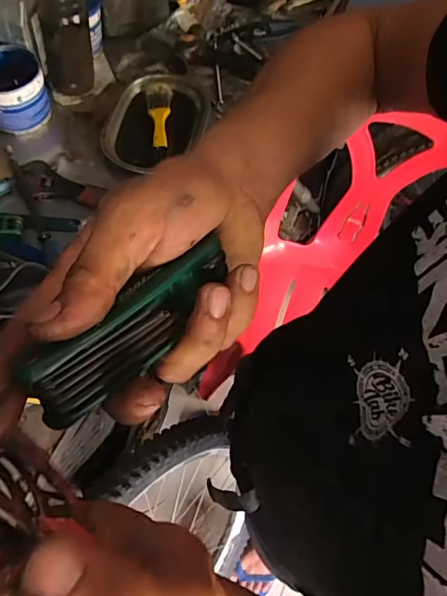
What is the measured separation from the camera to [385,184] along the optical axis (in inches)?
40.97

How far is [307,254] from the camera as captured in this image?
1216mm

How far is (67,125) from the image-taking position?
77.8 centimetres

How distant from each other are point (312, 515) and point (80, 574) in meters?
0.245

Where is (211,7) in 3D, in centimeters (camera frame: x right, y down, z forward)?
(-2.4, -54.8, 88.6)

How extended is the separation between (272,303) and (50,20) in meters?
0.817

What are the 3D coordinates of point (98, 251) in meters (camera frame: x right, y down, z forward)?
(-0.051, -0.019, 0.193)

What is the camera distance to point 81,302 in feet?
0.609

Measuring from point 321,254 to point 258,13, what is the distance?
553mm

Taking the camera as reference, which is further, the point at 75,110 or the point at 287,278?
the point at 287,278

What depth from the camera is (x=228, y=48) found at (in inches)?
32.93

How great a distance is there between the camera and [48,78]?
787mm

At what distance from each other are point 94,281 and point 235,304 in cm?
6.5

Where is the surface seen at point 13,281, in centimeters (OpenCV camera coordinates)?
(-26.4, -2.1, 58.6)

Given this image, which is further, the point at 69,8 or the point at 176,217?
the point at 69,8

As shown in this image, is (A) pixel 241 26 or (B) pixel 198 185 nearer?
(B) pixel 198 185

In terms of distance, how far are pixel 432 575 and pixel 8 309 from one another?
0.498 m

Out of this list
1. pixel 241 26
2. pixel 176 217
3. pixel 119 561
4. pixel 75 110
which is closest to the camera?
pixel 119 561

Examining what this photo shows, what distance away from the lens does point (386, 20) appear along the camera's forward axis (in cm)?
35.8

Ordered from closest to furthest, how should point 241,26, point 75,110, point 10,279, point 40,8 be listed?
1. point 10,279
2. point 40,8
3. point 75,110
4. point 241,26

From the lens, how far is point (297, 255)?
122.0 centimetres

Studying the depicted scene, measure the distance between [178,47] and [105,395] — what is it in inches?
30.96

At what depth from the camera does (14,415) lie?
187mm
